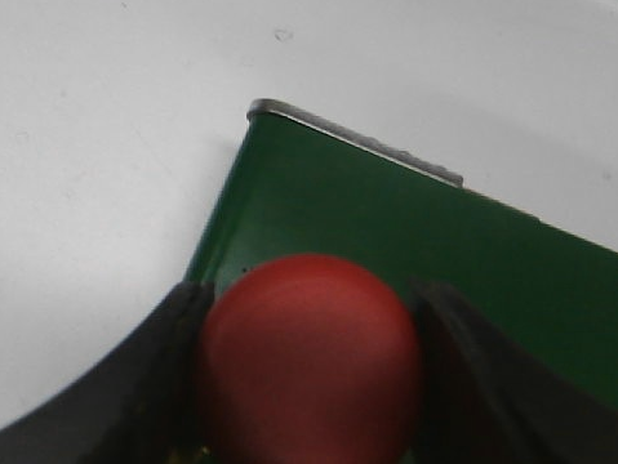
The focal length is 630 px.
How far away from the viewer does the surface at x=546, y=196 sit (mm)? Roughly is fine. Leave out the unit.
315

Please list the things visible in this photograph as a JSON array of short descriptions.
["rounded red object", "dark gripper fingers", "dark green angular item with a metallic strip", "pale surface"]

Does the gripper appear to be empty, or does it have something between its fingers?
The gripper appears to have something between its fingers.

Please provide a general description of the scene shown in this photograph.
A rounded red object is positioned between two dark, blurred gripper fingers in the foreground. Behind it is a dark green, angular item with a greyish metallic strip along part of its edge. Both are seen against a plain, pale surface.

Estimate the distance between the camera and the white worktop located at x=61, y=93. Report lengths in mm. Roughly is fine. Leave out the unit.
273

140 millimeters: is the surface at x=461, y=32 farther than that from the camera? (yes/no)
yes

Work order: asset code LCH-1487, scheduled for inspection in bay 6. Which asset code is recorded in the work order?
The asset code recorded in the work order is LCH-1487.

Distance, the surface at x=312, y=68 to the point located at x=409, y=248 (mm)? Roughly is fine. Leave out the unit.
122

